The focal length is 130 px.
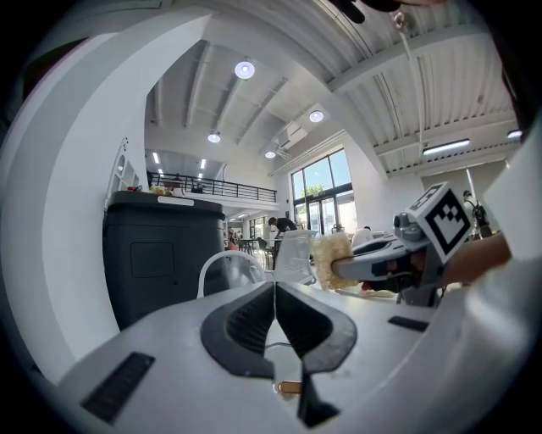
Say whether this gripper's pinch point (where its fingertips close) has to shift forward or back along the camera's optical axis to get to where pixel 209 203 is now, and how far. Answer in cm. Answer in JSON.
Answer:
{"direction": "forward", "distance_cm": 38.7}

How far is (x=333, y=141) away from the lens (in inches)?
183.53

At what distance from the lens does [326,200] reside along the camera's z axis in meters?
5.506

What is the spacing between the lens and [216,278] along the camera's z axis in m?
0.537

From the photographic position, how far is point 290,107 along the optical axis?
3.891m

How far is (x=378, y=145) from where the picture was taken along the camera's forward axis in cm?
206.0

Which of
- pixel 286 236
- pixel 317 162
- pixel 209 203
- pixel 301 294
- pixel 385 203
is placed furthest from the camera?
pixel 317 162

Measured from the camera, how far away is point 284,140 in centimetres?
515.2

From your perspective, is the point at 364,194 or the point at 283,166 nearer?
the point at 364,194

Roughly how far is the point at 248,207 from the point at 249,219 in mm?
825

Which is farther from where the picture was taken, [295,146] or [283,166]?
[283,166]

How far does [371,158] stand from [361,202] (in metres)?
2.146

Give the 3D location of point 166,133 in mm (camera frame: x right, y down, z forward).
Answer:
(-4617, -3645, 3933)

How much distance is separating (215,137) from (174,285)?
5898 millimetres

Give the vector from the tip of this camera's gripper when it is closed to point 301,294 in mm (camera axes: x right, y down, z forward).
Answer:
(12, 1, -29)

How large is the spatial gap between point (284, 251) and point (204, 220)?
66.9 cm

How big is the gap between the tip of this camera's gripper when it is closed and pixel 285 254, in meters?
0.945

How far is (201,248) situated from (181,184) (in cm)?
614.7

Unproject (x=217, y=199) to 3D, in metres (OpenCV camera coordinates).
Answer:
(-2.648, -0.846, 5.720)

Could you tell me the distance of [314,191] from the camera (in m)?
6.042

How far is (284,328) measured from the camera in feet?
0.283

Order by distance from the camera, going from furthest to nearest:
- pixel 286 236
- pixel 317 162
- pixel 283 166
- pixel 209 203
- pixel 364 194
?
pixel 283 166 > pixel 317 162 > pixel 364 194 > pixel 286 236 > pixel 209 203

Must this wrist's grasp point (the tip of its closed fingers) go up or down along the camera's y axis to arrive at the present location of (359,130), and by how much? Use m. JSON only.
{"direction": "up", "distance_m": 1.493}

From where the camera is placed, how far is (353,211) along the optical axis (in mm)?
4474

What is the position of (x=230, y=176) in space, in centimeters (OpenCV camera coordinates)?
(-216.4, -209.2, 617.5)

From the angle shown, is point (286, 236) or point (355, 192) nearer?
point (286, 236)

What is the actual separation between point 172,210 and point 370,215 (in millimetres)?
5022
